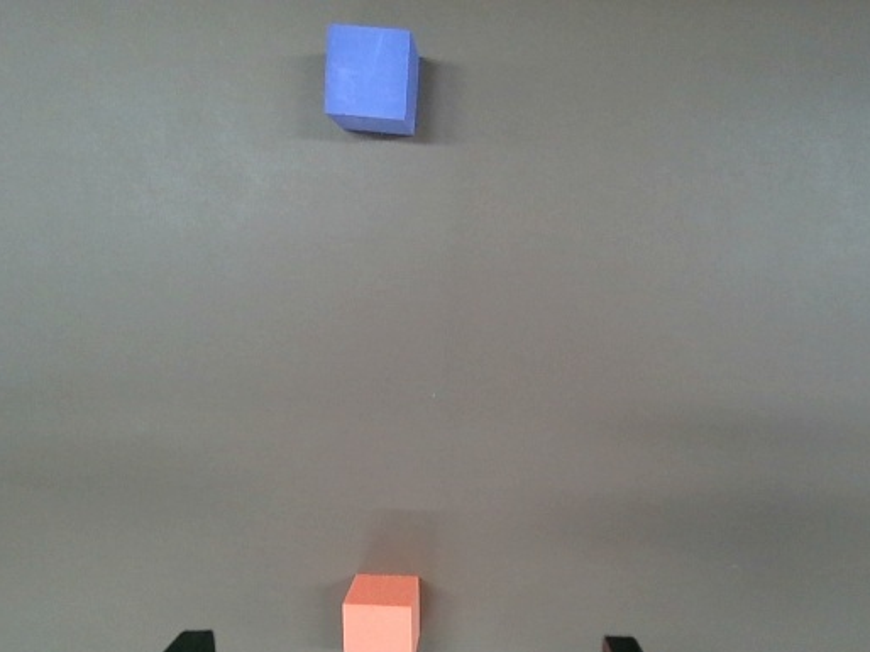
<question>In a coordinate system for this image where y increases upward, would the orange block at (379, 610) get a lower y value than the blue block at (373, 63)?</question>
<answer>Yes</answer>
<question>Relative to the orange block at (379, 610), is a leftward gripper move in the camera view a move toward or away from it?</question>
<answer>Toward</answer>
